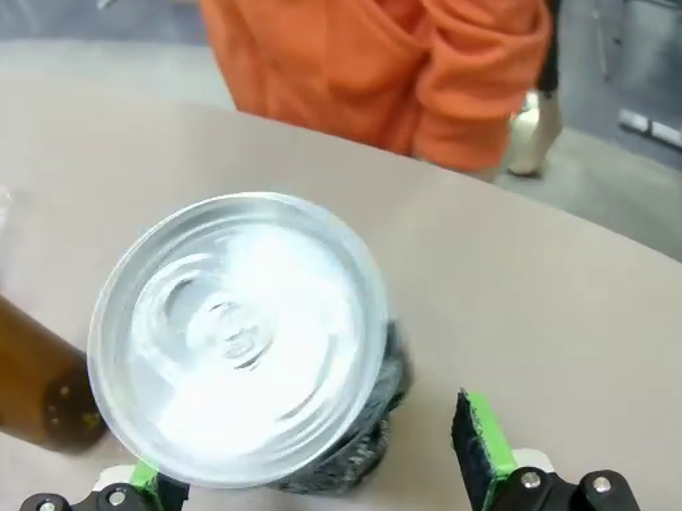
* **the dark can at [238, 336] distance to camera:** 81 millimetres
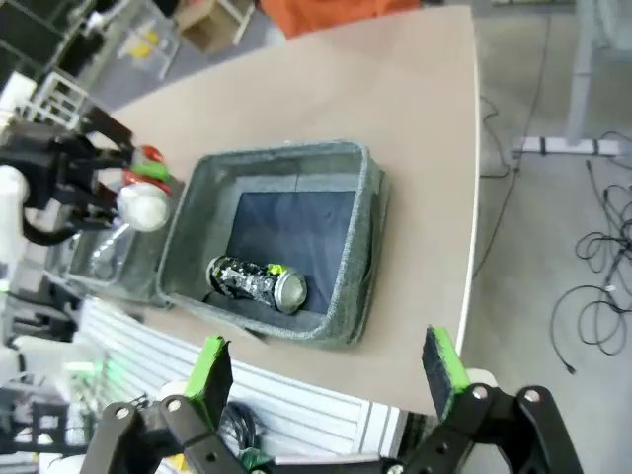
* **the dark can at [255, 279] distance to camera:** 439 millimetres
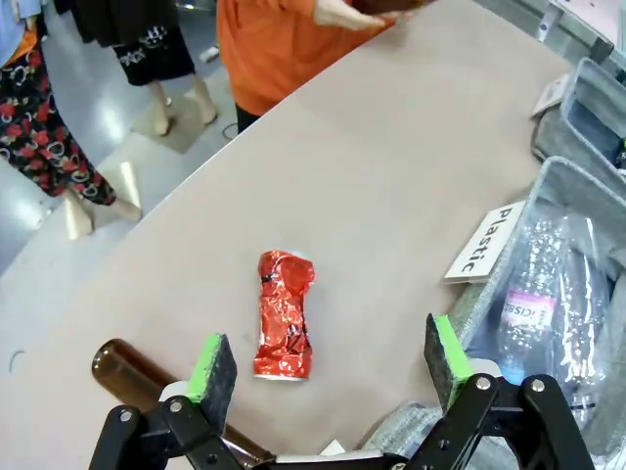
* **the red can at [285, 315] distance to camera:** 315 millimetres
